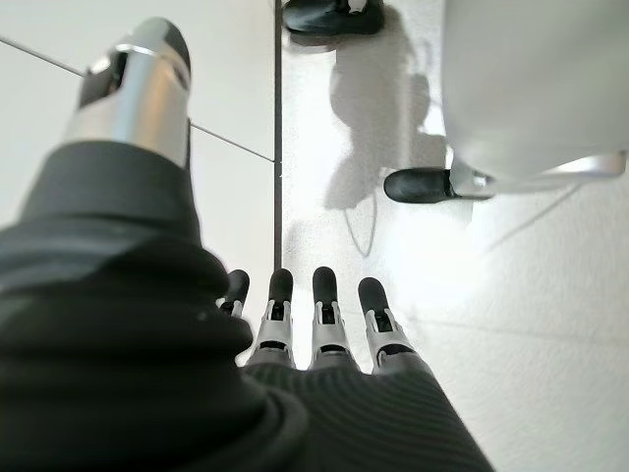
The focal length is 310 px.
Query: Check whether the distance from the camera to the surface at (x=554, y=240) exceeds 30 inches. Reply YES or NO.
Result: NO
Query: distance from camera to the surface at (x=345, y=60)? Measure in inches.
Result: 22.1 inches
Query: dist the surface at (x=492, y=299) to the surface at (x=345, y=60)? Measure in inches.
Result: 19.2 inches
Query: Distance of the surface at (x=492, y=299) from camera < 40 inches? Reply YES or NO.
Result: YES
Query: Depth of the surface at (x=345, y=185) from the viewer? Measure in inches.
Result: 22.6 inches
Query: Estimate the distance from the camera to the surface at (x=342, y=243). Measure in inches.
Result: 22.5 inches
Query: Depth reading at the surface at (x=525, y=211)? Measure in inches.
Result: 20.3 inches
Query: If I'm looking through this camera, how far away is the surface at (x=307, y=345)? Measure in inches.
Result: 22.2 inches
